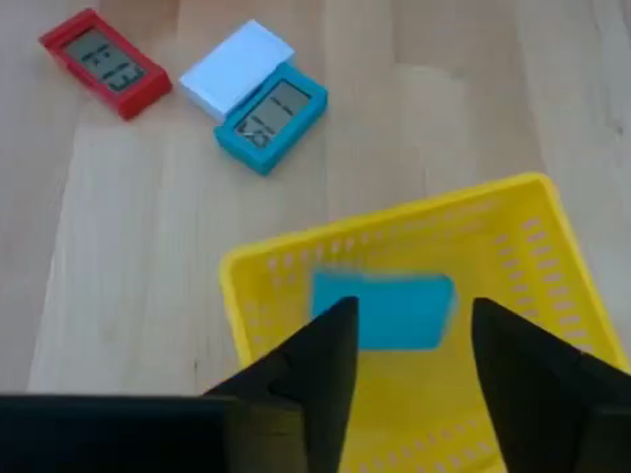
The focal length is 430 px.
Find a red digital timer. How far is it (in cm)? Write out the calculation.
Position in the image: (95, 51)
Edge pixels: (63, 24), (152, 101)
Size in pixels = sqrt((152 - 63)^2 + (101 - 24)^2) = 118 px
True size: about 6.5 cm
Depth = focal length * true size / size in pixels = 430 * 6.5 / 118 = 23.7 cm
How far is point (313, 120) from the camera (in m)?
0.256
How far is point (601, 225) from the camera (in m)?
0.270
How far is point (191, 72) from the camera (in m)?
0.243
